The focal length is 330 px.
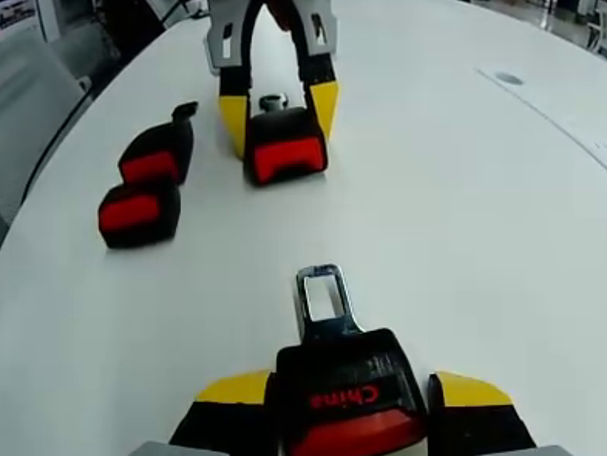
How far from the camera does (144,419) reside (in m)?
0.12

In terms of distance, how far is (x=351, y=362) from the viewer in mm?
109

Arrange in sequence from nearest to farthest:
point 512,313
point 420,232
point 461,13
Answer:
point 512,313
point 420,232
point 461,13

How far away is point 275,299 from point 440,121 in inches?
8.84

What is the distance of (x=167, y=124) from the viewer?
258mm

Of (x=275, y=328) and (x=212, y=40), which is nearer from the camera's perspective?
(x=275, y=328)

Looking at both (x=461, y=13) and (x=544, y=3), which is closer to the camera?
(x=461, y=13)

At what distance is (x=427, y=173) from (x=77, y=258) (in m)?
0.27

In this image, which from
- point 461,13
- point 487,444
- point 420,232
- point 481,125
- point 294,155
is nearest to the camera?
point 487,444

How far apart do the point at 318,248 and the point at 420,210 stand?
0.229 feet

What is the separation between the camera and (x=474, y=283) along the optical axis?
155 millimetres

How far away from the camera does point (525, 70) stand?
39.2 cm

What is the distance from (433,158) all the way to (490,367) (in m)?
0.16

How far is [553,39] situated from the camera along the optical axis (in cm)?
63.7

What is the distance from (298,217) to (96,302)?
0.14 meters

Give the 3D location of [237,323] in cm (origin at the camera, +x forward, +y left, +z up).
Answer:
(15.7, 3.4, -4.8)

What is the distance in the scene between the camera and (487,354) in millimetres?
127

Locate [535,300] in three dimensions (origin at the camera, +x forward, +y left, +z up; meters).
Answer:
(0.141, -0.124, -0.039)

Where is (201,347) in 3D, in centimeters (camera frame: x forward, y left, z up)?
(14.9, 5.2, -5.8)

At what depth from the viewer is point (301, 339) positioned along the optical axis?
14.7 cm

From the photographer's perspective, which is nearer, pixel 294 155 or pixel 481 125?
pixel 294 155

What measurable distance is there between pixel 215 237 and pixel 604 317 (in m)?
0.24

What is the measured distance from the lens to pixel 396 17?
26.03 inches
